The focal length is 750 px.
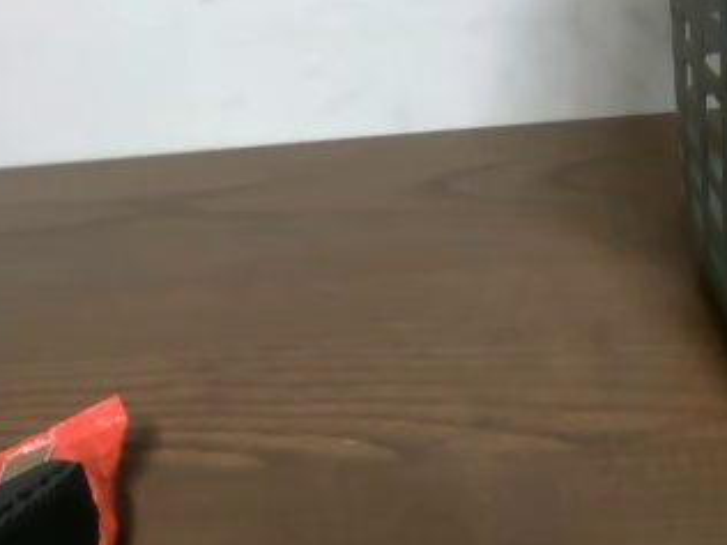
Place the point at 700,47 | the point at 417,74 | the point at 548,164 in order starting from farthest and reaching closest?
the point at 417,74, the point at 548,164, the point at 700,47

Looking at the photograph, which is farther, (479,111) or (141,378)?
(479,111)

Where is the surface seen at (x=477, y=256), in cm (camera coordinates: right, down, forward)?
(7.0, -1.0, 44.7)

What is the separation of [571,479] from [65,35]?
0.525 meters

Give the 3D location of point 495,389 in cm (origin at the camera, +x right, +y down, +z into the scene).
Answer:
(6.3, 5.5, 34.9)

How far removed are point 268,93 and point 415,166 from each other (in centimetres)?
14.4

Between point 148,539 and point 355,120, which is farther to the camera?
point 355,120

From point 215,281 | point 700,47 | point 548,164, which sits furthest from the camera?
point 548,164

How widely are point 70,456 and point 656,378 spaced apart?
25.3cm

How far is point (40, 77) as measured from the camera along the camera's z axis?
2.085 ft

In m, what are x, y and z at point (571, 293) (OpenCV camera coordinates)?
(0.115, 0.011, 0.401)

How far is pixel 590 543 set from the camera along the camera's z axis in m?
0.273

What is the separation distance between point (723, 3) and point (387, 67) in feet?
1.158

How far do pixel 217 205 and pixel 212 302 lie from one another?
126 millimetres

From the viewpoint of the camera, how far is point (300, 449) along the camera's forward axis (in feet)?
1.111

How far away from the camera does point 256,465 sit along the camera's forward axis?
0.335 meters

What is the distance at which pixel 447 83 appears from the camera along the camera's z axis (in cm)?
59.2

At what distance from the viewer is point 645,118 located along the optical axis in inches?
22.70

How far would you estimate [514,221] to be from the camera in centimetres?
47.4

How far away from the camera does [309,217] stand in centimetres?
52.2

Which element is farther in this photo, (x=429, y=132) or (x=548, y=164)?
(x=429, y=132)

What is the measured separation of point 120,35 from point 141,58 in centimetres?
2.3

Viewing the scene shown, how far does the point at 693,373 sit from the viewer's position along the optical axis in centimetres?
33.5
